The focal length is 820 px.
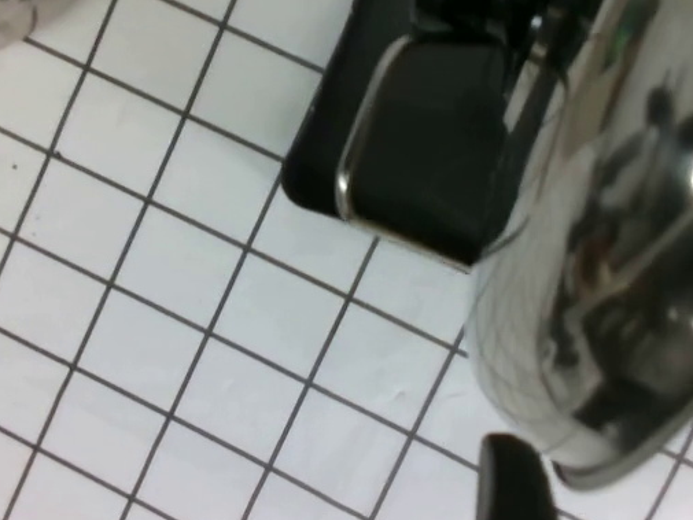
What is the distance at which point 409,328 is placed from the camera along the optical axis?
0.348 metres

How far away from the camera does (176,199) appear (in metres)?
0.362

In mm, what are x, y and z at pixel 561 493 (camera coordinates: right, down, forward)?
(88, 96, 339)

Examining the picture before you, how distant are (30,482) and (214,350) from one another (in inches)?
4.12

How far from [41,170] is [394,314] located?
0.171 meters

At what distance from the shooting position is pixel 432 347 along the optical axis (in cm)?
34.6

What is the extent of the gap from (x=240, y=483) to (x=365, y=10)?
0.687 feet

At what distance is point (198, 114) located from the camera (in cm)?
36.1

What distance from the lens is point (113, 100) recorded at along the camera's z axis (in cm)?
36.6

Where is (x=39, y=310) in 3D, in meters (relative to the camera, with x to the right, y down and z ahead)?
(-0.138, 0.023, 0.371)

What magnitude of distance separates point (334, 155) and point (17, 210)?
14.7 cm

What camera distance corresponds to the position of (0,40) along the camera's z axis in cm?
35.2

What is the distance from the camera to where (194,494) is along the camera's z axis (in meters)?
0.360

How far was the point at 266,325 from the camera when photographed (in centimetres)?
35.7

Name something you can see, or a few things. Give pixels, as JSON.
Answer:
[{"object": "pot lid", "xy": [619, 268]}]
